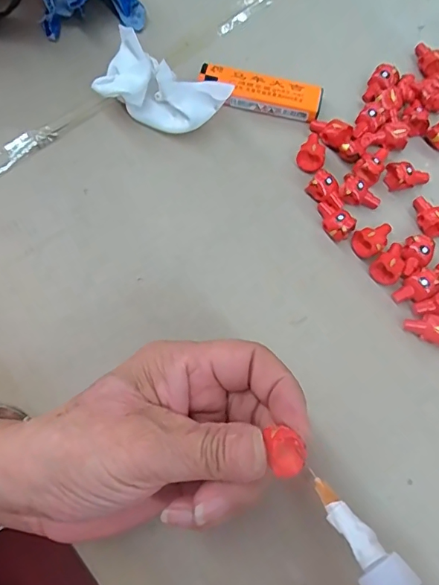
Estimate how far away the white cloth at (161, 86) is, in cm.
28.2
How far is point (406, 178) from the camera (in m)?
0.28
